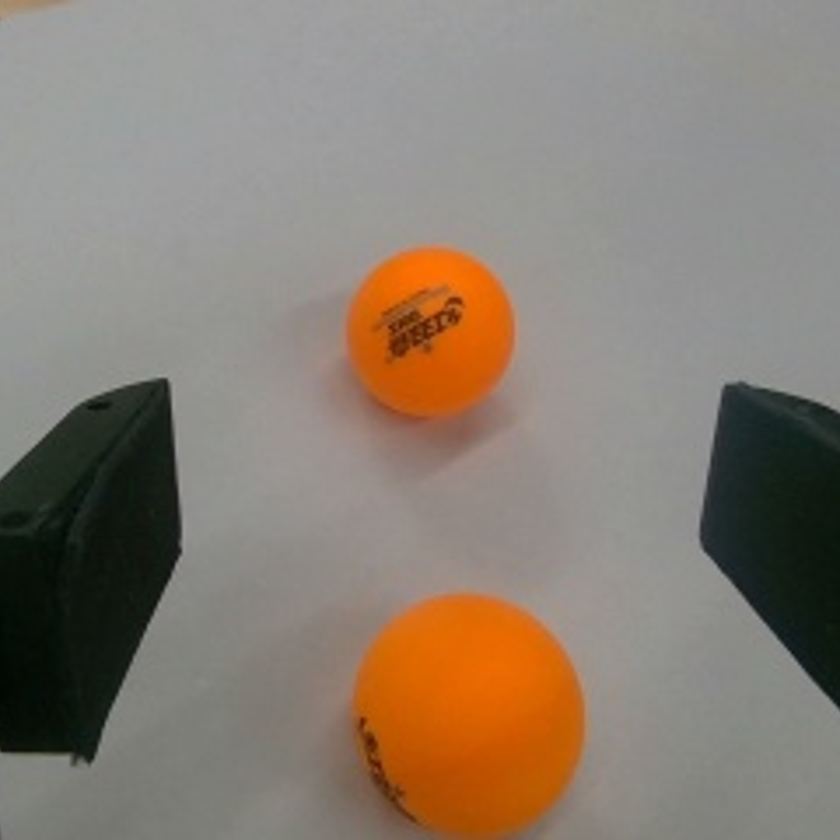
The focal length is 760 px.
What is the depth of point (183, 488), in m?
0.17
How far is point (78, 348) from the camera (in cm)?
19.0
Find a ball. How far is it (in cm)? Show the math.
Position in the image: (470, 705)
Edges: (355, 715), (582, 715)
Size in pixels = 582 - 355 = 227 px
Actual size ≈ 3.8 cm
Distance from the camera = focal length · actual size / size in pixels = 760 · 3.8 / 227 = 12.7 cm
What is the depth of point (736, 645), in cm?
17.1
